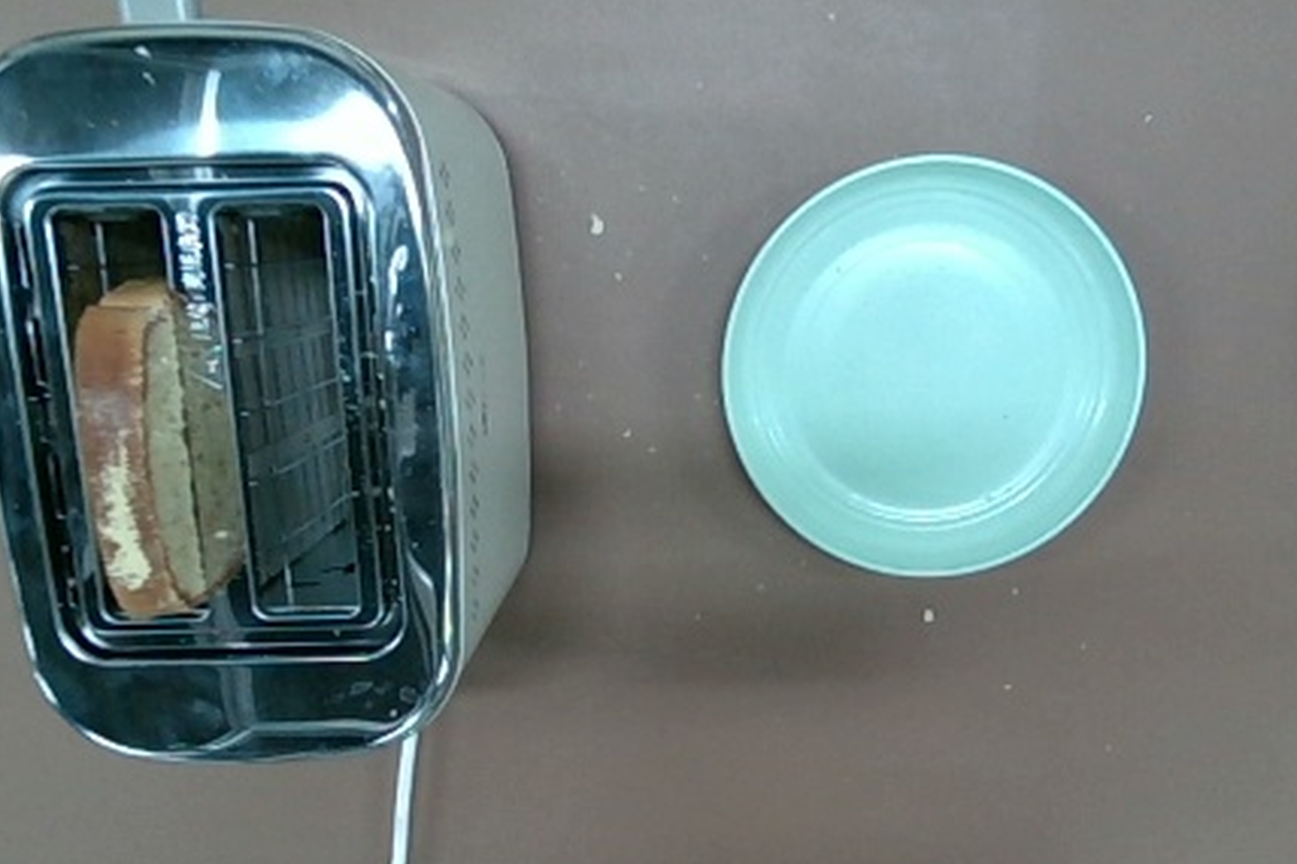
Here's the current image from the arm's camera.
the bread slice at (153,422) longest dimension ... 4.1 inches
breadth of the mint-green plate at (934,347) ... 7.8 inches
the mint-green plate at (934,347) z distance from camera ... 22.3 inches
